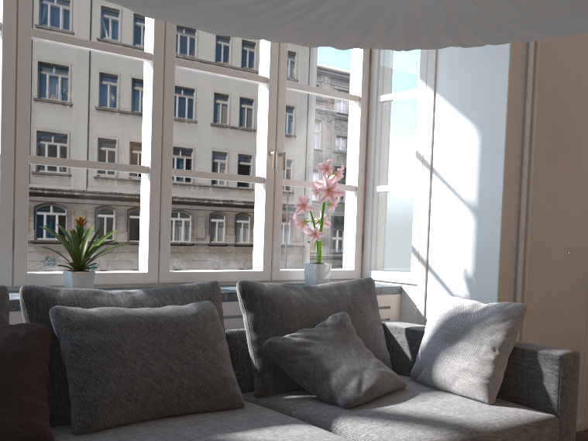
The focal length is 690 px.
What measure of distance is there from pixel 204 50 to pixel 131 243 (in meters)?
15.6

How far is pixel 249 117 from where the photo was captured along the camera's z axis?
52.8m

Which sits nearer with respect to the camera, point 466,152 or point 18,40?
point 18,40

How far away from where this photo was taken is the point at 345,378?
267 cm

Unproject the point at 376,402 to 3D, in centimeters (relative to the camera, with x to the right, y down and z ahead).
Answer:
(32, 71, 266)

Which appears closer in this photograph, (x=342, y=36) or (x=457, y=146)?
(x=342, y=36)

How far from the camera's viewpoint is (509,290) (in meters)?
3.50

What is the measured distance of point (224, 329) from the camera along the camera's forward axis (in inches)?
109

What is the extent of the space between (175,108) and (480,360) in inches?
2013

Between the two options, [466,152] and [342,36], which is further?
[466,152]

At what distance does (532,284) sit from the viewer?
3631 millimetres

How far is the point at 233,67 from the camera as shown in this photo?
5267cm

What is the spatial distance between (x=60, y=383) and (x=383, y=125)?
2999cm

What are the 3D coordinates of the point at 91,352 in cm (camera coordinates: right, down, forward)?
(-67, 43, 222)

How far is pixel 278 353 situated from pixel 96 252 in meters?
50.5

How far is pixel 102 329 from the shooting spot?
229cm

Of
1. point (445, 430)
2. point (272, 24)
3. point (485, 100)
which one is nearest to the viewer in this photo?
point (272, 24)

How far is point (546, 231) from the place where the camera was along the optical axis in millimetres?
3703

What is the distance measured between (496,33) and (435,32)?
0.10 meters

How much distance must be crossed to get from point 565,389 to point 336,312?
100cm

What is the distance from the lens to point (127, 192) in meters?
51.6

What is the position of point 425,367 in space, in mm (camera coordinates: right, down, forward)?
(580, 649, 3005)

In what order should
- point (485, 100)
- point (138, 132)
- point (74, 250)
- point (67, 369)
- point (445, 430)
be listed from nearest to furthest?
point (67, 369)
point (445, 430)
point (74, 250)
point (485, 100)
point (138, 132)
